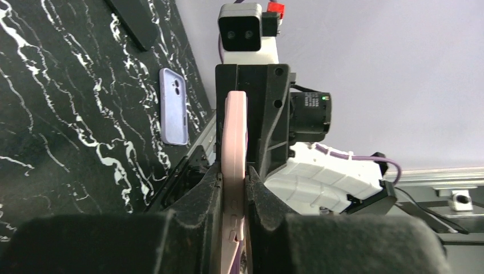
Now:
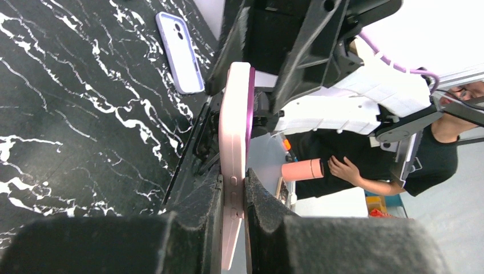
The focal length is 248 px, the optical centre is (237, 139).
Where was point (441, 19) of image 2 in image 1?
[400, 128]
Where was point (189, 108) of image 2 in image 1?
[168, 158]
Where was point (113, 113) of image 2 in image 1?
[95, 148]
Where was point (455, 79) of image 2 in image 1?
[412, 181]
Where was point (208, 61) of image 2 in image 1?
[197, 118]
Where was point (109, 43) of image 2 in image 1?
[111, 83]
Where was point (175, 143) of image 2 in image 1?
[146, 190]
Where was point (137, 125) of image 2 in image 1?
[114, 165]
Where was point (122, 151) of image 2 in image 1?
[91, 187]
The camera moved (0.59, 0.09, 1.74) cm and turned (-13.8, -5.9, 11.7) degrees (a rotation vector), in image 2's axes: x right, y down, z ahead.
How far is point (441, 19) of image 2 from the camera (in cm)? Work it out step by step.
In image 1: (400, 128)
Lens distortion: small
Corrected for the turn = (400, 128) rotated by (13.8, 5.9, -11.7) degrees = (438, 22)
Disparity in x = 438 − 441 = -3 px, too small to triangulate
Depth ≈ 56.5 cm
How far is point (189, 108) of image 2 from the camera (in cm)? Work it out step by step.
In image 1: (168, 158)
Lens distortion: small
Corrected for the turn = (168, 158) rotated by (13.8, 5.9, -11.7) degrees = (194, 109)
Disparity in x = 194 − 189 = 5 px, too small to triangulate
Depth ≈ 47.2 cm
